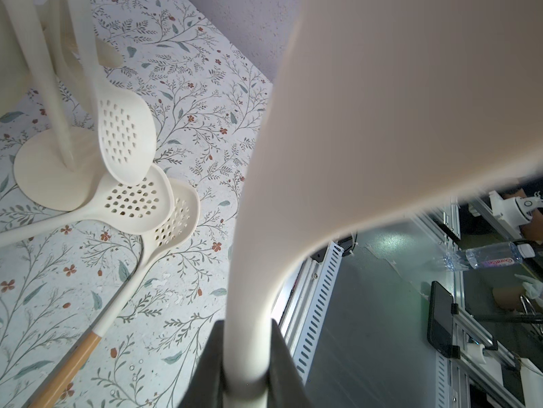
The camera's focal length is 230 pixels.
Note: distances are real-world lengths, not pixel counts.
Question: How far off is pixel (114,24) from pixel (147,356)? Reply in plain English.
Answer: My estimate is 0.595 meters.

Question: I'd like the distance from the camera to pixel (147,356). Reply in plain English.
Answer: I'd estimate 0.297 meters.

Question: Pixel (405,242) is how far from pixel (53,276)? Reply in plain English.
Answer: Around 0.812 meters.

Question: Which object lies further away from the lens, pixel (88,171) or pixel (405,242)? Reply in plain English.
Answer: Looks like pixel (405,242).

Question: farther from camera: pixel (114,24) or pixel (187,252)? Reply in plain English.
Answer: Pixel (114,24) lies farther out.

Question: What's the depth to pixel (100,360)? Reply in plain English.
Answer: Estimated at 0.271 meters.

